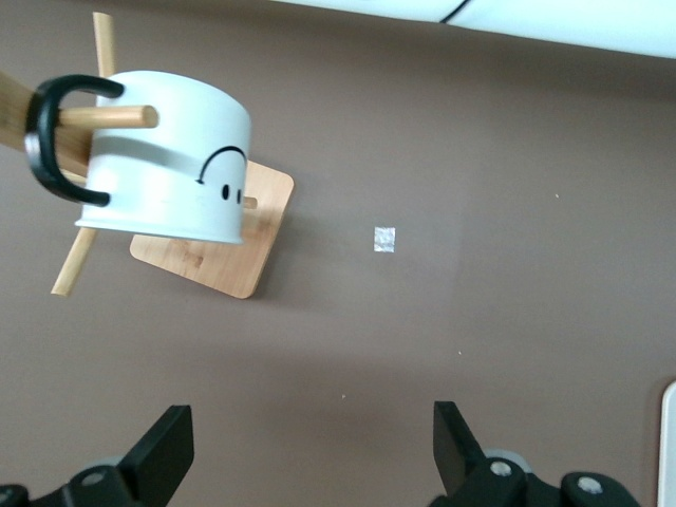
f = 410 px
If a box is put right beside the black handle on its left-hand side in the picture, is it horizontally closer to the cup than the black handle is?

no

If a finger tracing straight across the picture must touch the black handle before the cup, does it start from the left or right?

left

